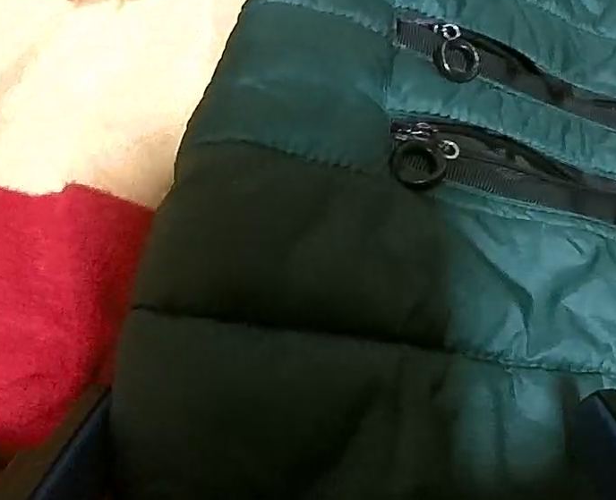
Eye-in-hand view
Does pixel (134, 185) fall at a range of less than 30 cm from the camera?
yes

At what distance from the camera does pixel (494, 478) appear?
about 10.7 cm

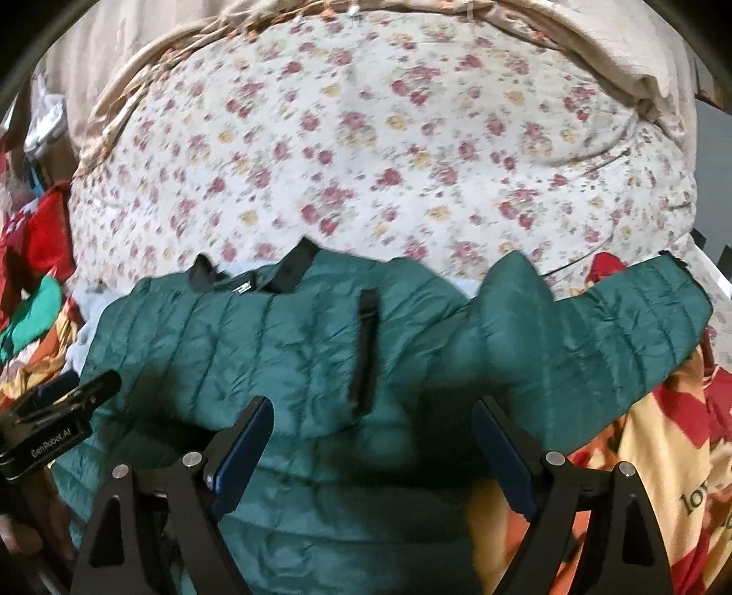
Does pixel (515, 388) fall at a range of less than 8 cm from the camera?
no

At what distance from the camera does pixel (550, 126) appear?
about 27.9 cm

